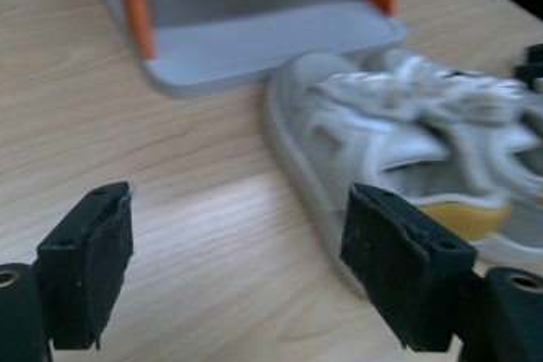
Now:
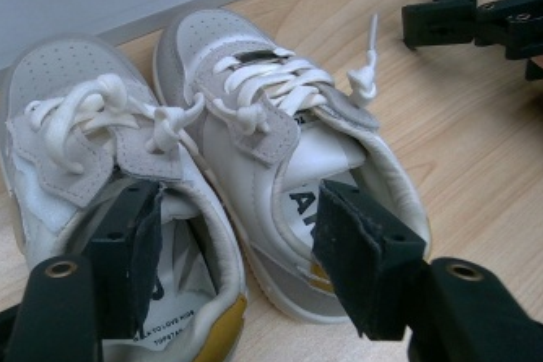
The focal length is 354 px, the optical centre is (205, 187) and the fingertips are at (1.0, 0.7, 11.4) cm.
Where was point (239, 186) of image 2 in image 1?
[469, 142]
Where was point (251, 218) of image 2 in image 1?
[480, 163]
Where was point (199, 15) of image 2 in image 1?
[396, 51]
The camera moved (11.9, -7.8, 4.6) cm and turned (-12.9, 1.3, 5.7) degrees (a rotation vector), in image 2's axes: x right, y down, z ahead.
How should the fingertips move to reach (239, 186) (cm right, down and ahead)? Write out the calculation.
In image 1: (469, 142)
Lens distortion: small
Without the rotation = (469, 142) rotated by (12.9, -1.3, -5.7) degrees = (463, 31)
Parallax in x = 463 − 239 = 224 px
Pixels from centre = 463 − 205 = 258 px
Depth = (focal length × move right − pixels from centre × move ahead) ÷ parallax = (354 × 11.9 − 258 × 4.6) ÷ 224 = (4212.6 − 1186.8) ÷ 224 = 3025.8 ÷ 224 = 13.5 cm
Right of the camera = (x − centre x) × depth ÷ focal length = (239 − 205) × 13.5 ÷ 354 = 1.3 cm
Down from the camera = (y − centre y) × depth ÷ focal length = (186 − 187) × 13.5 ÷ 354 = 0.0 cm
Offset = (right, down, depth) − fingertips = (1.3, 0.0, 13.5) − (1.0, 0.7, 11.4) = (0.3, -0.7, 2.1) cm
Is that point where the fingertips would close? no
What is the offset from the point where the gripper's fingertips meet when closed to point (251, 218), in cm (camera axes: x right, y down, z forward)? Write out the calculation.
In image 1: (480, 163)
Lens distortion: small
Without the rotation = (480, 163) rotated by (12.9, -1.3, -5.7) degrees = (473, 53)
Parallax in x = 473 − 251 = 222 px
Pixels from centre = 473 − 205 = 268 px
Depth = (focal length × move right − pixels from centre × move ahead) ÷ parallax = (354 × 11.9 − 268 × 4.6) ÷ 222 = (4212.6 − 1232.8) ÷ 222 = 2979.8 ÷ 222 = 13.4 cm
Right of the camera = (x − centre x) × depth ÷ focal length = (251 − 205) × 13.4 ÷ 354 = 1.7 cm
Down from the camera = (y − centre y) × depth ÷ focal length = (218 − 187) × 13.4 ÷ 354 = 1.2 cm
Offset = (right, down, depth) − fingertips = (1.7, 1.2, 13.4) − (1.0, 0.7, 11.4) = (0.7, 0.5, 2.0) cm
Is that point where the fingertips would close? no
